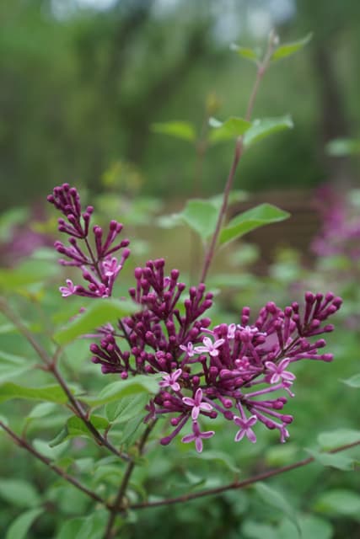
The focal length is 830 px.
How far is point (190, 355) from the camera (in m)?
0.331
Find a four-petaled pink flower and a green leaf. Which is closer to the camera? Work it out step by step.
Four-petaled pink flower: at (197, 436), depth ≈ 33.1 cm
Green leaf: at (95, 318), depth ≈ 27.9 cm
Comparison: 27.9 < 33.1
Closer to the camera: green leaf
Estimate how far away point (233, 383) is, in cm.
32.2
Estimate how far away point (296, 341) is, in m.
0.333
